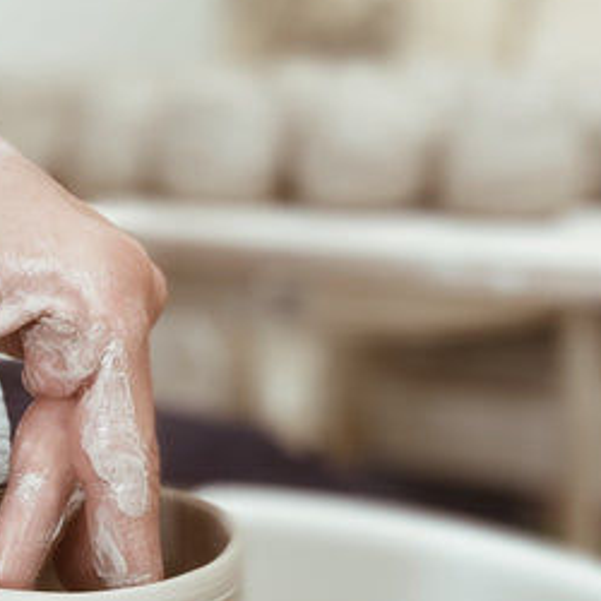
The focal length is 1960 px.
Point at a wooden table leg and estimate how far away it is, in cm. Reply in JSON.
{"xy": [585, 431], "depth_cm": 179.6}
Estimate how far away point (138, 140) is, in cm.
183.0
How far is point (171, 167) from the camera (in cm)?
182.7
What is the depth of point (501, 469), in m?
2.11
